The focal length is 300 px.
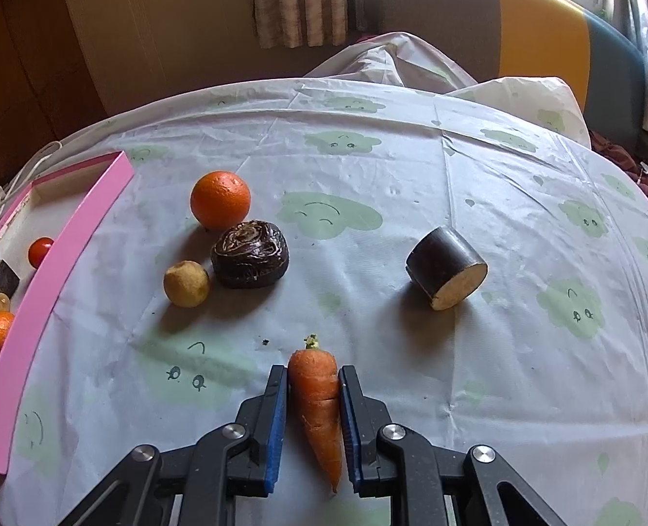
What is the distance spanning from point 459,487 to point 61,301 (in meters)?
0.25

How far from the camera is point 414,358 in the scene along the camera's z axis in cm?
12.7

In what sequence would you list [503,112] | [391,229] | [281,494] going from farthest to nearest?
[503,112], [391,229], [281,494]

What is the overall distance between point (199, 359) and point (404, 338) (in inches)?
3.88

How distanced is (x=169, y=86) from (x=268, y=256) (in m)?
1.48

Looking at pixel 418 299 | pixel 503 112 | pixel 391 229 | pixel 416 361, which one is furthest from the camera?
pixel 503 112

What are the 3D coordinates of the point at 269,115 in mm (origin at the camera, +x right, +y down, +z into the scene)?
(-57, -162, 294)

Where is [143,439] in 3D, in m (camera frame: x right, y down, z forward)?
(-0.083, 0.079, 0.101)

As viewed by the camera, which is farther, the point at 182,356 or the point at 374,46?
the point at 374,46

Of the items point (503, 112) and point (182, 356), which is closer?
point (182, 356)

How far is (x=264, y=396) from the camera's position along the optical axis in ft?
0.31

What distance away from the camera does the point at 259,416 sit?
0.264 ft

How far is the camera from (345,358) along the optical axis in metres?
0.13

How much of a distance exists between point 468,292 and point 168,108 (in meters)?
0.42

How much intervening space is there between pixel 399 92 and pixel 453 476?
398 millimetres

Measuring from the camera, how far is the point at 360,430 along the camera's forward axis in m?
0.07

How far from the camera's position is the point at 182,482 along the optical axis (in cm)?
5.4

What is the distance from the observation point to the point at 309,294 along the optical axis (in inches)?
5.98

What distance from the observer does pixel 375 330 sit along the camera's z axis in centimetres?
13.7

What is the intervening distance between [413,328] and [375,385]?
34 millimetres

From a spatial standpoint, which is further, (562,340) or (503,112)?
(503,112)

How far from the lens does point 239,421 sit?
80 mm

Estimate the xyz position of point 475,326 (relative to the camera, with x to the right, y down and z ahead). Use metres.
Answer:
(0.077, 0.030, 0.136)
